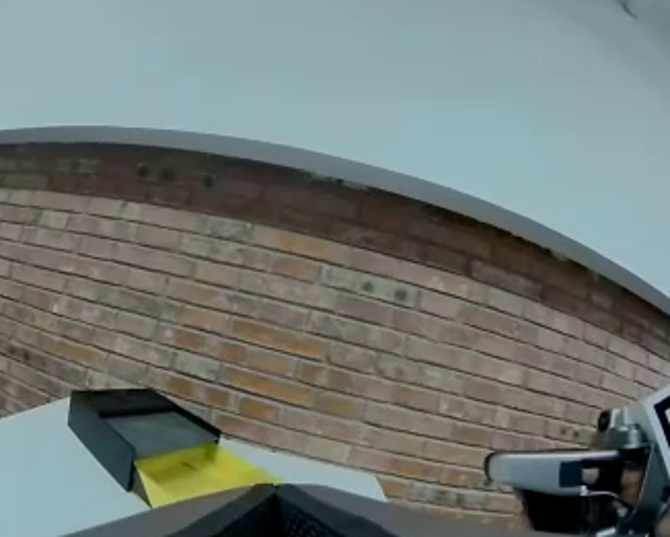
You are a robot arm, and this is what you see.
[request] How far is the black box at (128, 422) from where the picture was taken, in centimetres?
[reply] 42.8 centimetres
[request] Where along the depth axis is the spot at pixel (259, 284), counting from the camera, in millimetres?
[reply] 726 millimetres
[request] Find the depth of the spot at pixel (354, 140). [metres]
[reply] 0.669 metres
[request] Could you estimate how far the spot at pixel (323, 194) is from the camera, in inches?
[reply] 31.1 inches
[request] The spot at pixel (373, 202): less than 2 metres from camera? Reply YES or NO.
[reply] YES
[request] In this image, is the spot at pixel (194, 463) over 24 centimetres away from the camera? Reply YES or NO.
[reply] YES
